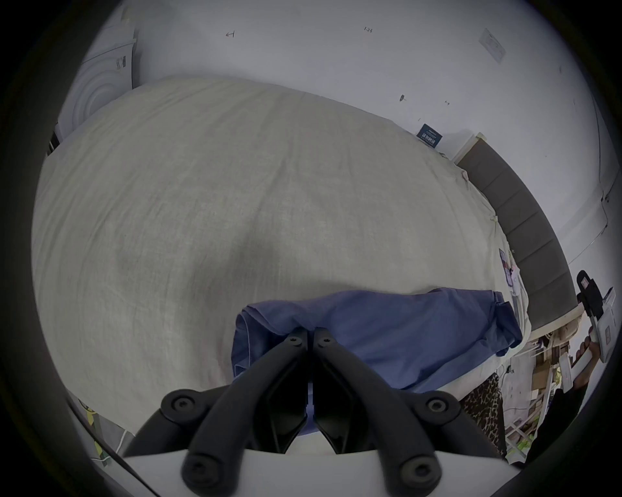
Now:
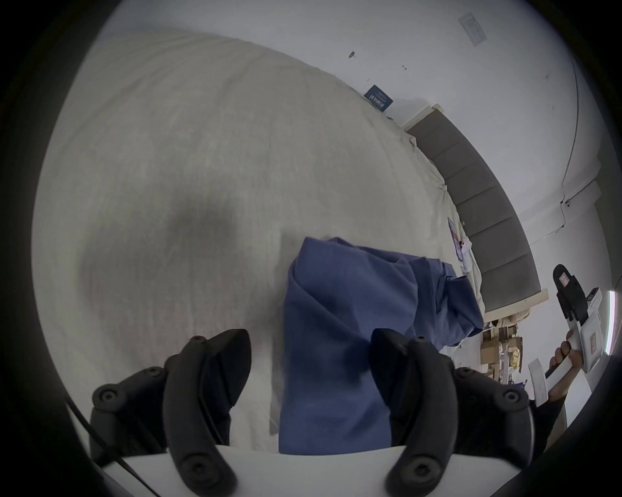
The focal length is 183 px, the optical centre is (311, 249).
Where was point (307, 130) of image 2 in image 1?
[407, 207]
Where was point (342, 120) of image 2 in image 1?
[419, 184]
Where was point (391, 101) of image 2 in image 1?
[440, 136]
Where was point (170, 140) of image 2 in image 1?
[348, 231]
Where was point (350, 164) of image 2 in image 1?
[433, 229]
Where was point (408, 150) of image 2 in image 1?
[462, 187]
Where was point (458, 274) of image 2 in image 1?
[505, 299]
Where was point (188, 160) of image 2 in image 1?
[364, 247]
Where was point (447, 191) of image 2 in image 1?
[498, 221]
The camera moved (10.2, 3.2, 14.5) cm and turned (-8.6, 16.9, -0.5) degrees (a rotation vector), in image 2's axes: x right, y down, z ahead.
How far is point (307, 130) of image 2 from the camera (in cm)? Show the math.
Match in image 1: (407, 207)
Lens distortion: too large to triangulate
Depth ≈ 23.5 cm
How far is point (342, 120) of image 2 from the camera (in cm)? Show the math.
Match in image 1: (419, 184)
Lens distortion: too large to triangulate
Depth ≈ 33.5 cm
